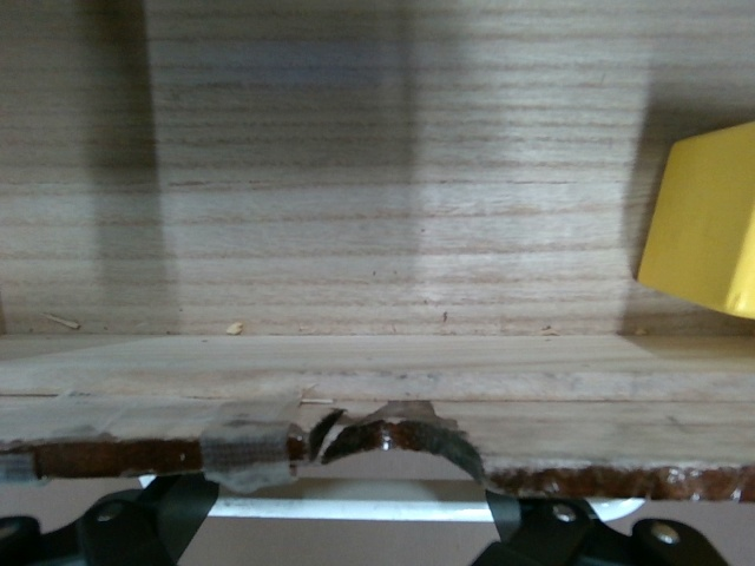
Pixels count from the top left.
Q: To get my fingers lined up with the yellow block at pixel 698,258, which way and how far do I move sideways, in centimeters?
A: Right 11.5 centimeters.
